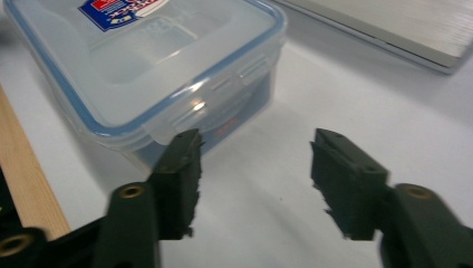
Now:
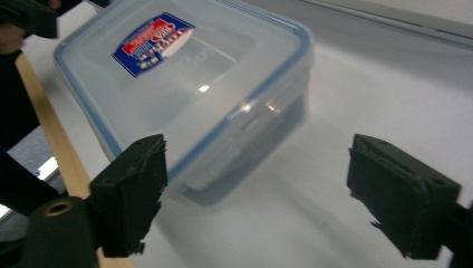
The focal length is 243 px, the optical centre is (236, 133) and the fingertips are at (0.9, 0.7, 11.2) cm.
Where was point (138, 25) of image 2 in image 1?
out of view
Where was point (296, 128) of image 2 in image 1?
[261, 111]
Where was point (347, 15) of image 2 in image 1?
[314, 19]
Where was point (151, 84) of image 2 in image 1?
[118, 41]
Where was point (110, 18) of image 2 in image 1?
out of view
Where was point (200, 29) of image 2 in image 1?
out of view
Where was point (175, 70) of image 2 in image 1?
[148, 30]
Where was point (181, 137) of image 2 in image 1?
[147, 91]
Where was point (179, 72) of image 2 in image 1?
[152, 32]
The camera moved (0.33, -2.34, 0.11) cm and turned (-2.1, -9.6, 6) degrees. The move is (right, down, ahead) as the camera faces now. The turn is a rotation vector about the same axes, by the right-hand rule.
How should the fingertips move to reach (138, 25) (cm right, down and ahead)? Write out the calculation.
Match in image 1: out of view, so can't triangulate
Estimated depth ≈ 18.2 cm
Right of the camera = (x − centre x) × depth / focal length = (138 − 236) × 18.2 / 243 = -7.3 cm
Down from the camera = (y − centre y) × depth / focal length = (25 − 133) × 18.2 / 243 = -8.1 cm
From the fingertips = (right, down, depth) − fingertips = (-7.3, -8.1, 18.2) − (0.9, 0.7, 11.2) = (-8.2, -8.8, 7.0) cm
Between the fingers? no
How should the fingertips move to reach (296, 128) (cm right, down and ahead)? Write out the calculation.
Match in image 1: (261, 111)
Lens distortion: small
With the camera's turn undone = (261, 111) rotated by (2.1, 9.6, -6) degrees = (300, 96)
Disparity in y = 96 − 128 = -32 px
Pixels from centre = 96 − 133 = -37 px
Depth = (focal length × move down − pixels from centre × move ahead) / disparity = (243 × (-2.34) − (-37) × 0.11) / (-32) = (-568.62 − (-4.07)) / (-32) = -564.55 / (-32) = 17.6 cm
Right of the camera = (x − centre x) × depth / focal length = (296 − 236) × 17.6 / 243 = 4.3 cm
Down from the camera = (y − centre y) × depth / focal length = (128 − 133) × 17.6 / 243 = -0.4 cm
From the fingertips = (right, down, depth) − fingertips = (4.3, -0.4, 17.6) − (0.9, 0.7, 11.2) = (3.4, -1.1, 6.4) cm
Between the fingers? no
